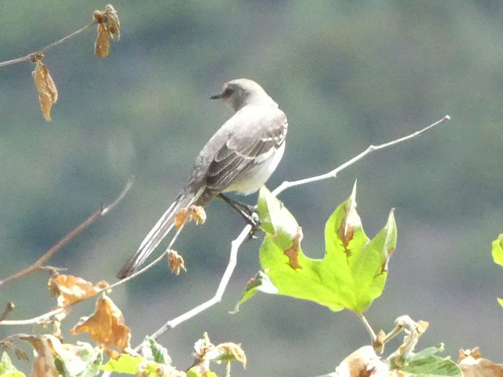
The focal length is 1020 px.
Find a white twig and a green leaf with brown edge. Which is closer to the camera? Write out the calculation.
White twig: pixel (353, 160), depth: about 105.8 cm
Green leaf with brown edge: pixel (339, 261), depth: about 79.0 cm
Depths: 79.0 < 105.8
Closer to the camera: green leaf with brown edge
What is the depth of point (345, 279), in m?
0.792
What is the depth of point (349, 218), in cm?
79.0
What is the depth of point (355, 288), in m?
0.791
